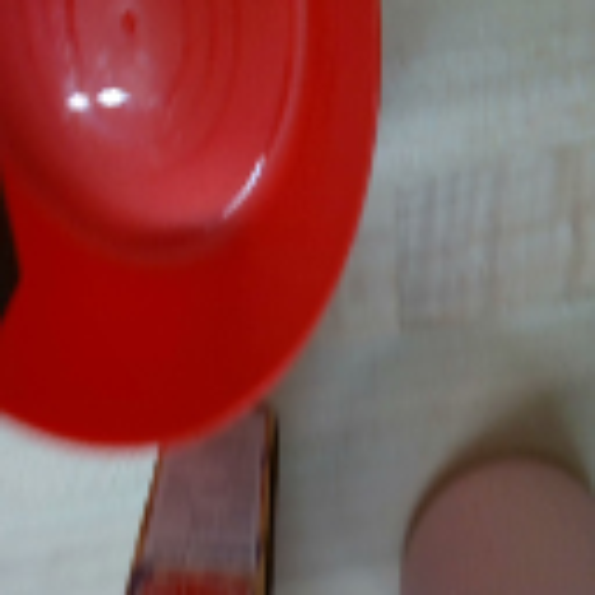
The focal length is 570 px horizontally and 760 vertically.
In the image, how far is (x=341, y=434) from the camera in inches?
7.05

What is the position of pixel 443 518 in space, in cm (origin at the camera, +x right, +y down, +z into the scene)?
(4.4, 5.1, 17.6)

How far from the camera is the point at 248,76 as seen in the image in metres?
0.138

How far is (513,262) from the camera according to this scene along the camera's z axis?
16.1 cm

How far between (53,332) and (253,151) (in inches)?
2.29

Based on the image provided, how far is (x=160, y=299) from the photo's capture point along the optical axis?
0.483 ft

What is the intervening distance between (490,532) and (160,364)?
99mm

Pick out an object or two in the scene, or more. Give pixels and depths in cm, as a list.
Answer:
- red bowl [174,211]: 15.0 cm

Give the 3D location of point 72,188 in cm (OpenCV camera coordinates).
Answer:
(-5.8, -2.1, 14.7)

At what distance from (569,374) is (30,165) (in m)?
0.157

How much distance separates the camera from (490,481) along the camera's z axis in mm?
174

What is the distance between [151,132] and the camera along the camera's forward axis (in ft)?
0.467

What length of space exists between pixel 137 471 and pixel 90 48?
9.6 cm

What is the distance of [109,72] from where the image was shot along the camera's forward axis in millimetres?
138

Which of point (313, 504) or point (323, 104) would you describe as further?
point (313, 504)

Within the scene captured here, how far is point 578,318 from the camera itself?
16.8 centimetres

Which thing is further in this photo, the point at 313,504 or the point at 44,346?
the point at 313,504
